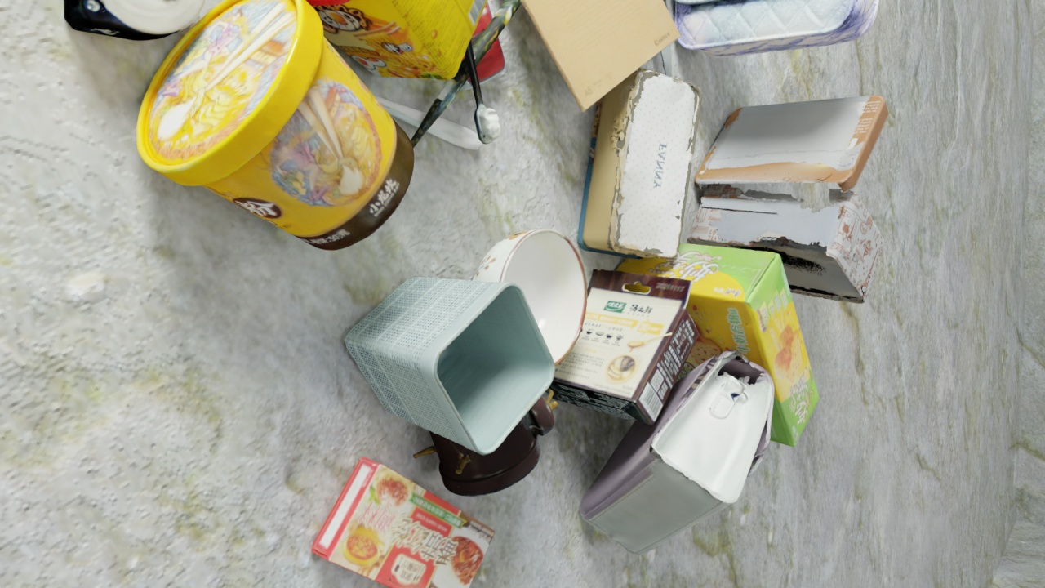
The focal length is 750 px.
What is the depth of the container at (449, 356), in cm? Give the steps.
Edge pixels: (394, 289), (523, 418)
Real size: about 12.9 cm
Size in pixels = sqrt((523 - 394)^2 + (418 - 289)^2) = 182 px
Depth = focal length * real size / size in pixels = 750 * 12.9 / 182 = 53.2 cm
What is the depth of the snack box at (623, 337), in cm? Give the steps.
Edge pixels: (657, 276), (604, 413)
Real size: about 13.4 cm
Size in pixels = sqrt((657 - 604)^2 + (413 - 276)^2) = 147 px
Depth = focal length * real size / size in pixels = 750 * 13.4 / 147 = 68.4 cm
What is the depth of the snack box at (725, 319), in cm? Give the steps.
Edge pixels: (654, 257), (794, 446)
Real size: about 24.1 cm
Size in pixels = sqrt((794 - 654)^2 + (446 - 257)^2) = 235 px
Depth = focal length * real size / size in pixels = 750 * 24.1 / 235 = 76.9 cm
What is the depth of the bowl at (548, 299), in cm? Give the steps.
Edge pixels: (495, 244), (580, 332)
Real size: about 10.0 cm
Size in pixels = sqrt((580 - 495)^2 + (332 - 244)^2) = 122 px
Depth = focal length * real size / size in pixels = 750 * 10.0 / 122 = 61.5 cm
